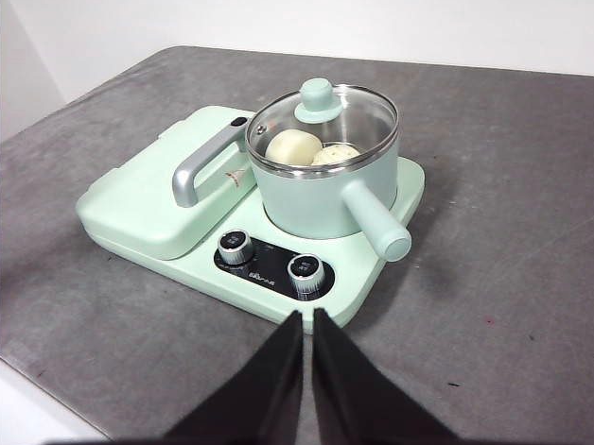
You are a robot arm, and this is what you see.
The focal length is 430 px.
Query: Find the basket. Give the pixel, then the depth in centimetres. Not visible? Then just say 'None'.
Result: None
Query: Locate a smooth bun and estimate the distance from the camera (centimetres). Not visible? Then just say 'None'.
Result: (290, 146), 44.5cm
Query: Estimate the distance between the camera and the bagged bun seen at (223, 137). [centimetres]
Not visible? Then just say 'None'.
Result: None
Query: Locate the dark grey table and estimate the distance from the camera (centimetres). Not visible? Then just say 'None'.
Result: (526, 242), 45.8cm
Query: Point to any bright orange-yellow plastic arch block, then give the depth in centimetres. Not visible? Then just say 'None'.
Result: None
